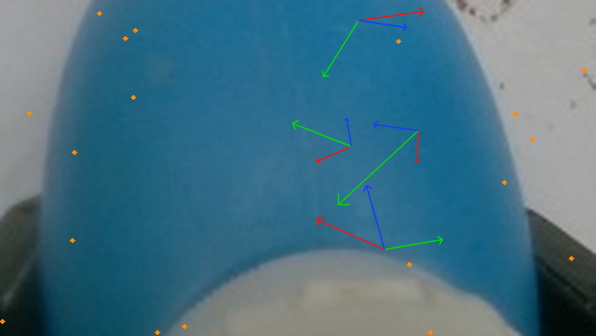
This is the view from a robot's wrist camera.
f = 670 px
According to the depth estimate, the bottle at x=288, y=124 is 7 centimetres from the camera.
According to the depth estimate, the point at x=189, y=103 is 8 centimetres from the camera.
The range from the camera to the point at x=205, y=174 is 7 centimetres.
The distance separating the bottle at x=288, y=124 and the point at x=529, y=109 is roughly 18 centimetres.
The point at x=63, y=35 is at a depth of 21 centimetres.
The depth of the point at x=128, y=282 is 7 centimetres.
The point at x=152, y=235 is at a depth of 7 centimetres.
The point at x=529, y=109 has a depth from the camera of 24 centimetres.
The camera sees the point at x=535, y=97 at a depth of 24 centimetres.
